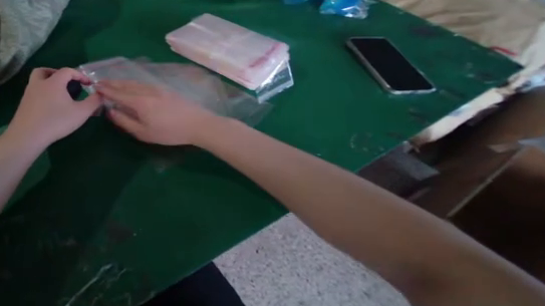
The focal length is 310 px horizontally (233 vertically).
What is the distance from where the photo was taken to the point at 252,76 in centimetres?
43.9

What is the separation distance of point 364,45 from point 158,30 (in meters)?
0.367

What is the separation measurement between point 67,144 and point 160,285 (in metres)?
0.216

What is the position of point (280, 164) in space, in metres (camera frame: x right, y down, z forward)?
(0.006, 0.014, 0.323)

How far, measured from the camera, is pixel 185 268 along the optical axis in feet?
1.018

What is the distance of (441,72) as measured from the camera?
0.643 meters

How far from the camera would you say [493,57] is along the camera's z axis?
72.7cm

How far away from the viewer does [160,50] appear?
468mm

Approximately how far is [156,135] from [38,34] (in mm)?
306

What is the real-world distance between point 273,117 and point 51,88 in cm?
29.4

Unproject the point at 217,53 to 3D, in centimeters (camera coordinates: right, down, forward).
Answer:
(-7.1, -18.5, 42.6)

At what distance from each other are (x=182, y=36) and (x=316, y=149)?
0.923 feet

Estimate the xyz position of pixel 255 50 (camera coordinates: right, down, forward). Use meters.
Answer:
(-0.019, -0.196, 0.448)

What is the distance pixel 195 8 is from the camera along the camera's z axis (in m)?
0.562

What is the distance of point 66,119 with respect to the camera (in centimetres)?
27.0

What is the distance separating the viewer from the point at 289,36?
58.7 centimetres

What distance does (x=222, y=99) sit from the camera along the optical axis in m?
0.442
